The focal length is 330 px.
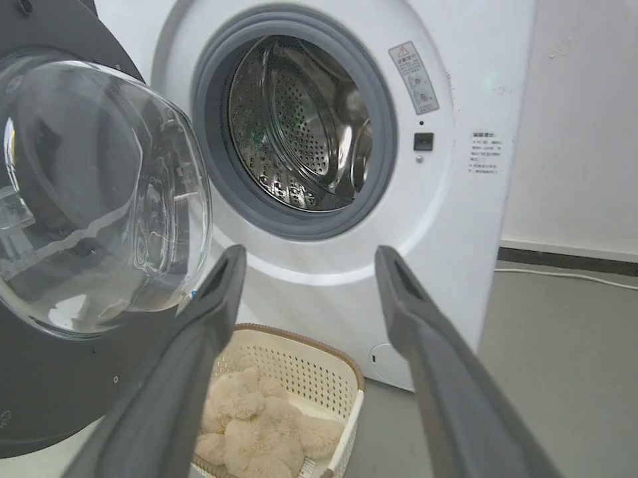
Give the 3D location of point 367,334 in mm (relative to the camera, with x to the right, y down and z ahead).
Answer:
(86, 168, 584)

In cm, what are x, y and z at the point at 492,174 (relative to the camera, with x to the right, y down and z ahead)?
(19.6, -7.3, 37.8)

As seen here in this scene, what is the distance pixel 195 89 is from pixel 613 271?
1091mm

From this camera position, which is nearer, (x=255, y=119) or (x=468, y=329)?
(x=468, y=329)

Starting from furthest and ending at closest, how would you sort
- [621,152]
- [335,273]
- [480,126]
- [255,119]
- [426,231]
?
[621,152] > [255,119] > [335,273] > [426,231] > [480,126]

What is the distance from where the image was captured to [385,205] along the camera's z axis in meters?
0.47

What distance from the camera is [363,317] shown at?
567 millimetres

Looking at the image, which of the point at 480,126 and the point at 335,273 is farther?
the point at 335,273

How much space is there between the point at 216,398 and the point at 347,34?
1.854ft

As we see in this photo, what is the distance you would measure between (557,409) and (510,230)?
0.49 meters

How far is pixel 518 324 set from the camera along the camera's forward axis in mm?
777

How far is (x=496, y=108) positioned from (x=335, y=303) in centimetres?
37.5

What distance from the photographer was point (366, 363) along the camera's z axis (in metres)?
0.62

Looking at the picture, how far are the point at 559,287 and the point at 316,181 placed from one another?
2.269 feet

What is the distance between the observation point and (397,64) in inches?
14.83

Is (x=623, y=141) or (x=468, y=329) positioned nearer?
(x=468, y=329)

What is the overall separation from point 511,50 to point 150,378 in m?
0.40

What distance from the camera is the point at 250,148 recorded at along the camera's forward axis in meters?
0.66

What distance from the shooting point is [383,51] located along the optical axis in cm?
37.6

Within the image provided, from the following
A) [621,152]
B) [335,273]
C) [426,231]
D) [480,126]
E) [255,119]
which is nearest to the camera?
[480,126]

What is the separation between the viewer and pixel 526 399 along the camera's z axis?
61.7 cm

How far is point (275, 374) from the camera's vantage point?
645 mm

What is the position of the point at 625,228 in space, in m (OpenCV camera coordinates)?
(0.758, -0.027, 0.821)
